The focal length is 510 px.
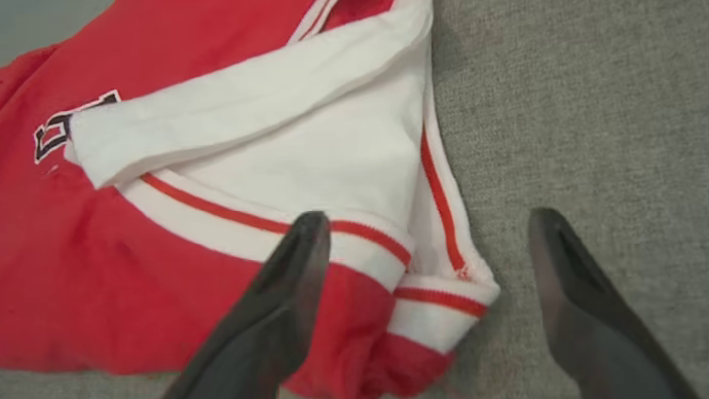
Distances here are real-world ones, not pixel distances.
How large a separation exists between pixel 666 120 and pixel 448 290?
7.1 cm

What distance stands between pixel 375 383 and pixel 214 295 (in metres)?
0.056

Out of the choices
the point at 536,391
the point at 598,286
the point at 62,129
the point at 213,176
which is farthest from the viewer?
the point at 62,129

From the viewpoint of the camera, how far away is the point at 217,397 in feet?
0.221

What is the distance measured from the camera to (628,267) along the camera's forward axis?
0.115m

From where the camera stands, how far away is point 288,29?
0.196 meters

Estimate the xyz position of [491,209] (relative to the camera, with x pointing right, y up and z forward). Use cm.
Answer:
(3.8, -0.3, 13.8)

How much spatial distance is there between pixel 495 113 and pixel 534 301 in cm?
5.6

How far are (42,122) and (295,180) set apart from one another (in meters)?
0.175

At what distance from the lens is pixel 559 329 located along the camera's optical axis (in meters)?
0.082

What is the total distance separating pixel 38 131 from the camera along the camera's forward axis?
261 mm

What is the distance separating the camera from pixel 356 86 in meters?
0.156

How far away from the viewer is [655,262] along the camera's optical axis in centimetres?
11.3

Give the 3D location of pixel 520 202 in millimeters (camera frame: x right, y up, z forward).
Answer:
(45, -1, 134)

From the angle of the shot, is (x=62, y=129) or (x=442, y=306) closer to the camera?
(x=442, y=306)

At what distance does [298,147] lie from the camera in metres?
0.158

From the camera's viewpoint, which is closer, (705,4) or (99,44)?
(705,4)

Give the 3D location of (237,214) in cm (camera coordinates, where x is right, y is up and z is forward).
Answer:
(-3.5, -0.4, 15.8)

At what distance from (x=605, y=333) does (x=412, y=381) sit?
0.191 ft

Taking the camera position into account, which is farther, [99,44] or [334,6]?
[99,44]

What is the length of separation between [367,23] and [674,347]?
0.405 feet

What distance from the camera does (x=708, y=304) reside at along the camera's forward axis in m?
0.105

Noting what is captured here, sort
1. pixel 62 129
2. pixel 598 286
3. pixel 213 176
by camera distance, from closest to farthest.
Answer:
pixel 598 286 → pixel 213 176 → pixel 62 129
